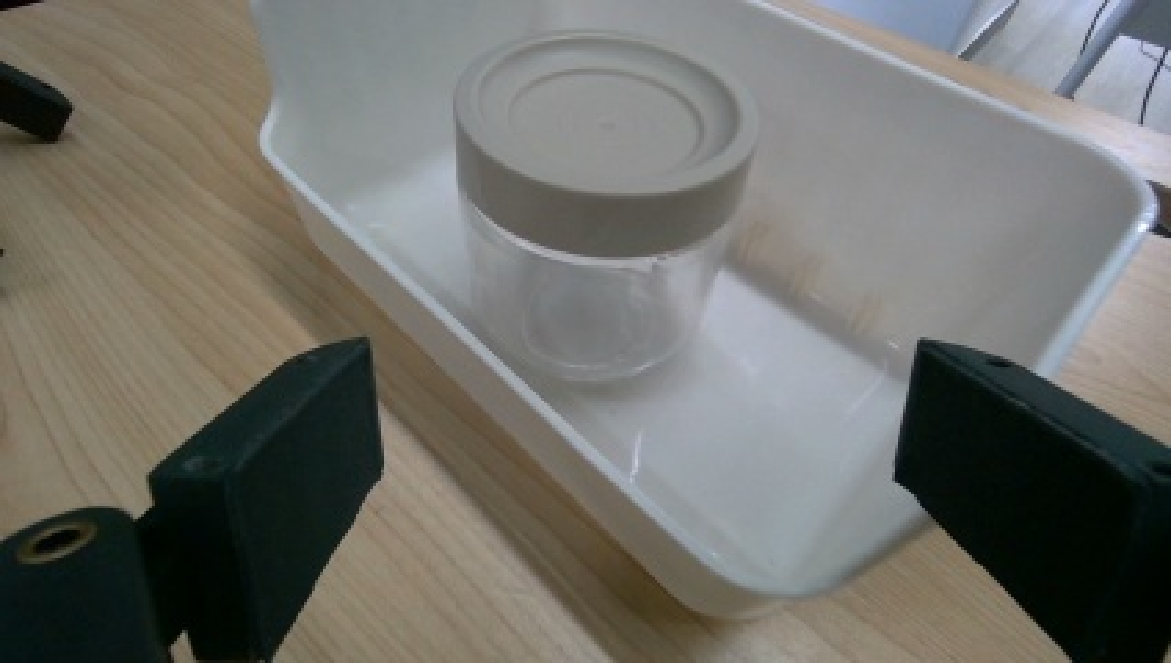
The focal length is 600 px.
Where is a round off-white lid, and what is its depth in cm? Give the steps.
Location: (608, 128)
Opposite edges: (457, 145), (752, 145)
Span in pixels = 752 − 457 = 295 px
Actual span ≈ 7.2 cm
Depth = focal length × actual span ÷ span in pixels = 600 × 7.2 ÷ 295 = 14.6 cm
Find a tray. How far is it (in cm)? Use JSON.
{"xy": [940, 222], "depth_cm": 18.9}
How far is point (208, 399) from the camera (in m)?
0.20
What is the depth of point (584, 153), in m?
0.15
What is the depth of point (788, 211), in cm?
22.5
